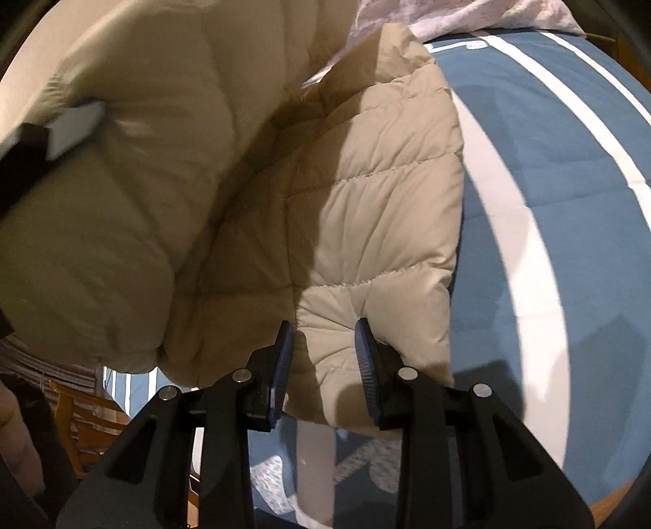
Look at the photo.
Q1. How far does point x=154, y=447 sit from point x=359, y=137, in inches?
A1. That's roughly 6.1 inches.

Q2. Need depth of point x=270, y=216 from the camera. Measure in inches.
A2. The camera is 5.5 inches from point x=270, y=216.

Q3. Nearer to camera: point x=305, y=365, or point x=422, y=321?
A3. Point x=422, y=321 sits closer.

Q4. Need the closer of point x=154, y=447 and point x=494, y=240 to the camera.
A4. Point x=154, y=447, I think.

Q5. What's the distance to point x=359, y=137 from the camera position, in inches?
A5. Depth: 4.9 inches.

